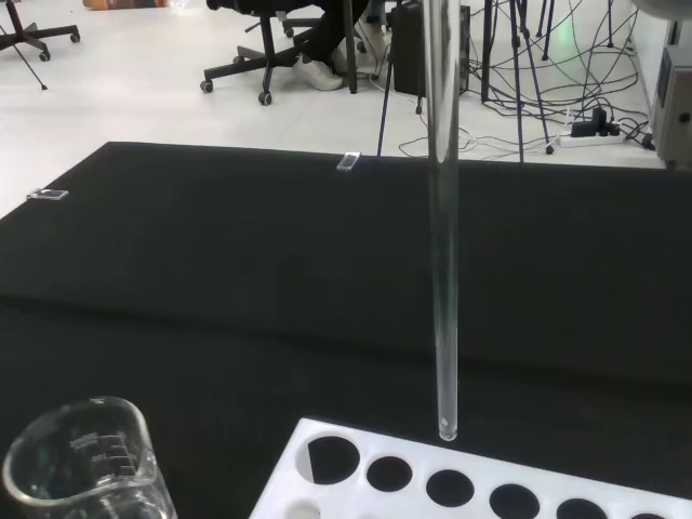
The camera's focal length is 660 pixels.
Going straight from the white test tube rack at pixel (453,480) to the point at (333,112) covers 9.1 feet.
Relative to the camera, the point at (149,447) sits at a depth of 1.1 feet.
Measured from the camera, the white test tube rack at pixel (453,480) is 1.0 feet away.
The point at (217,148) and the point at (579,141) sit about 6.4 feet from each other.
The point at (217,148) lies at roughly 2.8 feet from the camera.
The camera depth at the point at (333,112) is 9.8 feet.
Of the point at (422,129) and the point at (220,354), the more distant from the viewpoint is the point at (422,129).
